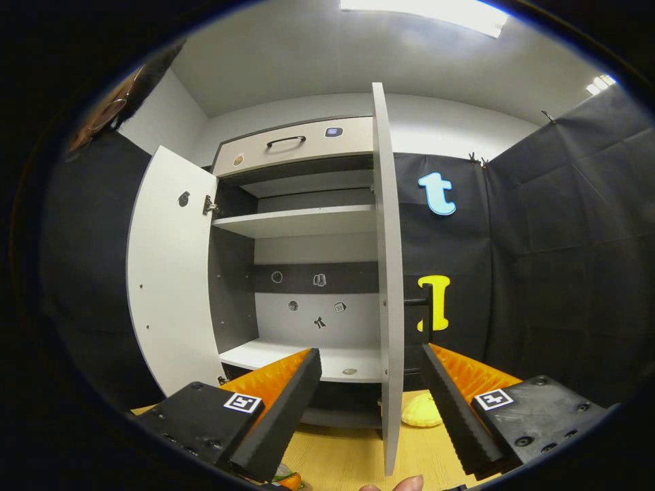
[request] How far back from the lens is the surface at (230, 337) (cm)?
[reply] 60.2cm.
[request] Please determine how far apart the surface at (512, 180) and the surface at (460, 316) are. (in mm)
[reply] 886mm.
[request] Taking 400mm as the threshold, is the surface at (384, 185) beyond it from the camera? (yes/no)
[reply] No.
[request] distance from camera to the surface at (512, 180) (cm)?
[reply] 81.5cm.
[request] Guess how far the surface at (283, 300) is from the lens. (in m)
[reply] 0.795m.
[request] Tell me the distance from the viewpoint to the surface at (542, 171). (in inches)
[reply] 22.8in.
